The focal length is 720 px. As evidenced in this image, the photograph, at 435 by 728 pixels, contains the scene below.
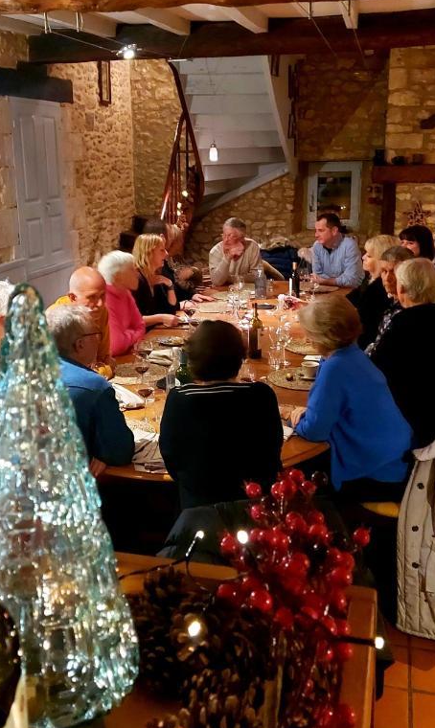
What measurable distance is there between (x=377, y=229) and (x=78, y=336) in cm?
854

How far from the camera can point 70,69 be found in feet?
24.0

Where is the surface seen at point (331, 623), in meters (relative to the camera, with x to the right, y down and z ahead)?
(0.13, 0.29, 0.81)

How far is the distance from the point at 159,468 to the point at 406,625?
1183mm

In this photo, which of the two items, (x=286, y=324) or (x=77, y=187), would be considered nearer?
(x=286, y=324)

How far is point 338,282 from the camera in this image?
6042 millimetres

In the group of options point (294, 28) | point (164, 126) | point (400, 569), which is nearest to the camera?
point (400, 569)

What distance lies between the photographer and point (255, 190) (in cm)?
1064

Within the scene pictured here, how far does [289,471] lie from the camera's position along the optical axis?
104cm

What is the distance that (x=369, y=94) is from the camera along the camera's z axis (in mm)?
10028

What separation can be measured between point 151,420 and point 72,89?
5.40 metres

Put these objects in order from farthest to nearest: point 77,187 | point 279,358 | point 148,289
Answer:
point 77,187
point 148,289
point 279,358

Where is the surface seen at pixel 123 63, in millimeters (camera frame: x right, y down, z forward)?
(-1175, -3738, 9088)

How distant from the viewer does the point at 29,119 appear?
21.3 ft

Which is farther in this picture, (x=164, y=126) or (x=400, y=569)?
(x=164, y=126)

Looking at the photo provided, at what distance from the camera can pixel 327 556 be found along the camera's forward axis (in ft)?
2.88

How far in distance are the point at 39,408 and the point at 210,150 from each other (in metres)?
8.88

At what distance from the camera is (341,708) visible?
2.67ft

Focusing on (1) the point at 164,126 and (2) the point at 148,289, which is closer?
(2) the point at 148,289

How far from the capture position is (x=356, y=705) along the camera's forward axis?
0.89 meters

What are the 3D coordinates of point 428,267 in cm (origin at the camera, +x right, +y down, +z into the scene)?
(101, -46, 344)

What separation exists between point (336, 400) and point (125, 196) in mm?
7145

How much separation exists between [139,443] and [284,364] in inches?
51.0
